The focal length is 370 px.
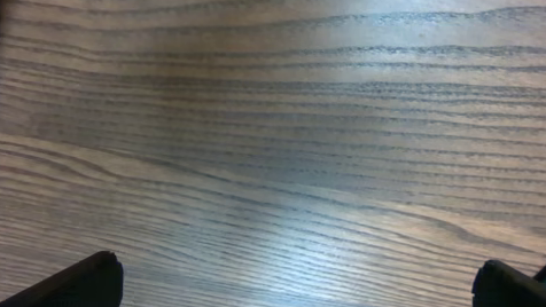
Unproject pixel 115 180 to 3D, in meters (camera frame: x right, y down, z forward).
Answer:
(-0.085, 0.014, 0.210)

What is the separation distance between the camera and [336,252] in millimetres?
214

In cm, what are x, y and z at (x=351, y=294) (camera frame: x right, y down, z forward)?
(4.8, 8.5, 22.4)

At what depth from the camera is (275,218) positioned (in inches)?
8.25

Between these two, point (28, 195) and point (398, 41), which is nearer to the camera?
point (398, 41)

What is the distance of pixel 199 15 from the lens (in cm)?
17.4

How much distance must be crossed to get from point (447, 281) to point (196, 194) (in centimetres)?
15.5

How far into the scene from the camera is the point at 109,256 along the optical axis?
0.311 feet

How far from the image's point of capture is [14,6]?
0.18m

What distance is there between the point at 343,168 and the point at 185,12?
0.360 feet

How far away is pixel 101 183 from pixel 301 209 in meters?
0.11

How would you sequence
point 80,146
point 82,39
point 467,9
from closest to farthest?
point 467,9 → point 82,39 → point 80,146

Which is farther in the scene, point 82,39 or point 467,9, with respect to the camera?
point 82,39

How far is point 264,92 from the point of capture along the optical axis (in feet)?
0.61

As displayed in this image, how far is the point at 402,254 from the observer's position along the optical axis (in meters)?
0.21

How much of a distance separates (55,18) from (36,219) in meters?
0.11

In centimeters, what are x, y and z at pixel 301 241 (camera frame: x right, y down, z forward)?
(1.6, 5.0, 21.3)

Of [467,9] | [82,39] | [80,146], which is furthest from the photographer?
[80,146]

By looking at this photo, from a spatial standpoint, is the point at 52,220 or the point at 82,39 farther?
the point at 52,220

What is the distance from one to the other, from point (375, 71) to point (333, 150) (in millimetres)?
45

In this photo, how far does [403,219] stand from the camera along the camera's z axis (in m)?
0.20

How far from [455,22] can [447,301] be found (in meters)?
0.16

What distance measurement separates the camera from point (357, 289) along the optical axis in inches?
8.76
